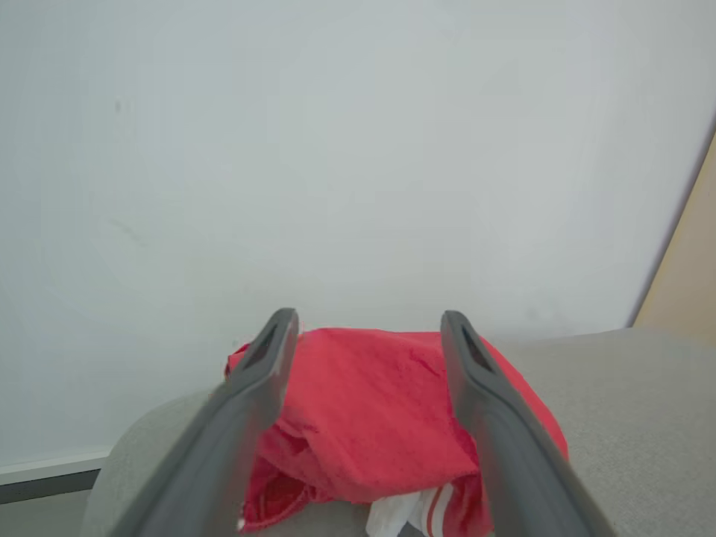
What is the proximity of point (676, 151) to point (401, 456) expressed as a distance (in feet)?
3.471

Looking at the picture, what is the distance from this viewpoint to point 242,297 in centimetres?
59.5

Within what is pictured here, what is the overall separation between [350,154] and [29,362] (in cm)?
55.3

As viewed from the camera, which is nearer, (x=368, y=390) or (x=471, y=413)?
(x=471, y=413)

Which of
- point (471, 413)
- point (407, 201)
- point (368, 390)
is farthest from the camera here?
point (407, 201)

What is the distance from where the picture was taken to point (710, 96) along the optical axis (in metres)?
0.867

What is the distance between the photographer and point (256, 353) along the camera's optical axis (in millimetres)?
90

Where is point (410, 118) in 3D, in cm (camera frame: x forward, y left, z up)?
(60.4, -8.5, 24.2)

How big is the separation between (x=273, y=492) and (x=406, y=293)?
52.8cm

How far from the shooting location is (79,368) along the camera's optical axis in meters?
0.531

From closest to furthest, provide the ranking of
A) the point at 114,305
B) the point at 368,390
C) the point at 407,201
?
the point at 368,390 → the point at 114,305 → the point at 407,201

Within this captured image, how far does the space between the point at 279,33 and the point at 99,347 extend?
0.505m

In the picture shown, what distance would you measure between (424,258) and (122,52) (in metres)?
0.536

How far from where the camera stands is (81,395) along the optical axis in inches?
21.43

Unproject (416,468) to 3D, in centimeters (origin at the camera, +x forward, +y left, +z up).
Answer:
(17.1, -2.9, -9.9)

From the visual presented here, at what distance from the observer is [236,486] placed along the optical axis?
0.220ft

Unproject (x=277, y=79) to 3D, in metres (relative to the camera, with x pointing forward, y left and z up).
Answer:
(0.512, 0.109, 0.255)

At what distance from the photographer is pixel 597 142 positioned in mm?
781

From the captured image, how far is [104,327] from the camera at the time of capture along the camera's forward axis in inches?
20.74

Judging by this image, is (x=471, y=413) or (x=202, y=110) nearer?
(x=471, y=413)

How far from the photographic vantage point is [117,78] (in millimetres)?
446

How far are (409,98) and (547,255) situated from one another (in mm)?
512

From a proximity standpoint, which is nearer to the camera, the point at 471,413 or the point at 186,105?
the point at 471,413
